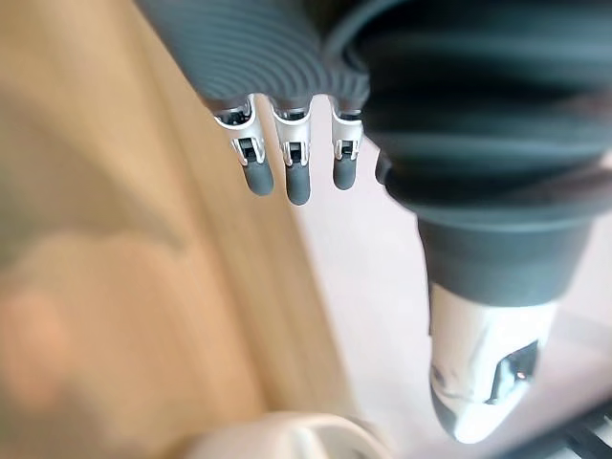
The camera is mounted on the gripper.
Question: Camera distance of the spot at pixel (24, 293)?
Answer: roughly 17.3 cm

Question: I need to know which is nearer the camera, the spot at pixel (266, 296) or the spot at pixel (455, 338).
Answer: the spot at pixel (455, 338)

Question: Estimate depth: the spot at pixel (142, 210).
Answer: roughly 18.7 cm

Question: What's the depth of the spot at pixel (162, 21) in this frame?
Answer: roughly 6.0 cm

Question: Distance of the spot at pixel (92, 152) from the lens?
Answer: roughly 17.9 cm

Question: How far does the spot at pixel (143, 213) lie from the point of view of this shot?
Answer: roughly 18.7 cm

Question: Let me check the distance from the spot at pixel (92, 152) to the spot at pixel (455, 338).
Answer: roughly 21.8 cm

